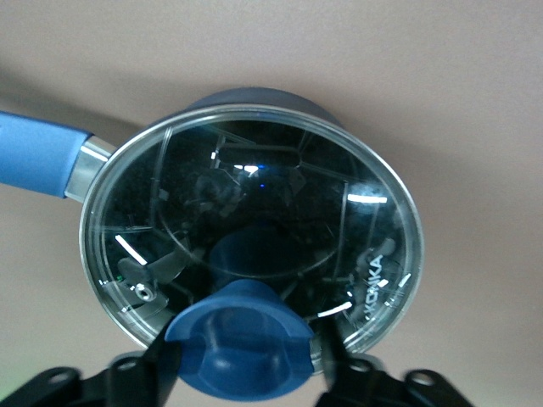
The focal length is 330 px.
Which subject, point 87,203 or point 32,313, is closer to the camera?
point 87,203

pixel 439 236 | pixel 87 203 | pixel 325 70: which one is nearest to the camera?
pixel 87 203

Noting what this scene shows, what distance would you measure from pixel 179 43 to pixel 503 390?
1.551 ft

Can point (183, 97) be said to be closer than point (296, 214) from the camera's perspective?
No

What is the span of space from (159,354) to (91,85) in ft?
0.581

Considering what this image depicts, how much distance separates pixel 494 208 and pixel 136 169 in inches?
10.30

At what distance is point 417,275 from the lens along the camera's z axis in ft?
0.582

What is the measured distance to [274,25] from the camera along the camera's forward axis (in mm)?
196

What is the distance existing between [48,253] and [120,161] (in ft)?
0.598

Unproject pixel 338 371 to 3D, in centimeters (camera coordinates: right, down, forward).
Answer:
(2.2, 5.6, 11.1)

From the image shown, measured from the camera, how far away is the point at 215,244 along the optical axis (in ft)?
0.620

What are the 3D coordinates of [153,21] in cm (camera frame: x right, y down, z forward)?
(-7.2, -11.1, 19.4)

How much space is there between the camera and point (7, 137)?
0.161 metres

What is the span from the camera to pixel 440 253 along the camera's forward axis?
279mm

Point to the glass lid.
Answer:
(254, 203)

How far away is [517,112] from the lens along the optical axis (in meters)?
0.221

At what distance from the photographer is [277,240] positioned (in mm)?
189

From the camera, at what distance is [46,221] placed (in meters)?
0.261
